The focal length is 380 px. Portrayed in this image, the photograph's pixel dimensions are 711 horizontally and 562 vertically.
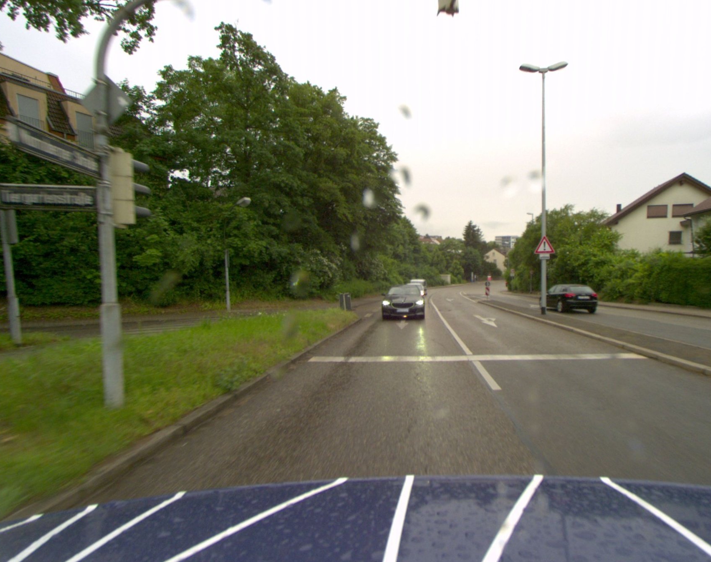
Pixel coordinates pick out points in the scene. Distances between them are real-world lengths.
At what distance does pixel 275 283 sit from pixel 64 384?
20.8m

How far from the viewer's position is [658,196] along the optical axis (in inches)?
1450

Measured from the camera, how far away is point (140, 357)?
6318 mm

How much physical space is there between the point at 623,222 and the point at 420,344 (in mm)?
41060

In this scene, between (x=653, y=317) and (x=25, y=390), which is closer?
(x=25, y=390)

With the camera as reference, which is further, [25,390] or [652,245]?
[652,245]

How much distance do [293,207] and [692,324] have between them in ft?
71.6

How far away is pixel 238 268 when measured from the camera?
22821 mm

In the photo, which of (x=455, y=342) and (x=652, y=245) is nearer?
(x=455, y=342)

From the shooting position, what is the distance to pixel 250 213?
22255 millimetres

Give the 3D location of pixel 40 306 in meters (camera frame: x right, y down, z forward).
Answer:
(-12.15, 1.04, 16.99)

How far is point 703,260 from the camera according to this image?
17638 millimetres

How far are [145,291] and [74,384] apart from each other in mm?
15643

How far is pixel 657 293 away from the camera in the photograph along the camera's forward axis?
66.0ft

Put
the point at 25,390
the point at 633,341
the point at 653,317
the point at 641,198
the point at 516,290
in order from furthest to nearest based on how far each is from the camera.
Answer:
1. the point at 516,290
2. the point at 641,198
3. the point at 653,317
4. the point at 633,341
5. the point at 25,390

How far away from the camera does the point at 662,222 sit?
3713cm

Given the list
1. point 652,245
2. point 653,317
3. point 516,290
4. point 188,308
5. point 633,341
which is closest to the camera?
point 633,341

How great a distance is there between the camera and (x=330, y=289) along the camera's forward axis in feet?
96.9

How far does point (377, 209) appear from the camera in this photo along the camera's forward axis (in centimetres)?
3475

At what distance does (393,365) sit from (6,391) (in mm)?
5547

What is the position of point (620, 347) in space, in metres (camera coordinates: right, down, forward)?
(6.27, 1.56, 8.16)

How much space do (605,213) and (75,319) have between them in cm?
3929

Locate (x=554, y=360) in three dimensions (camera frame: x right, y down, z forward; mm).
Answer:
(4235, 1675, 7483)
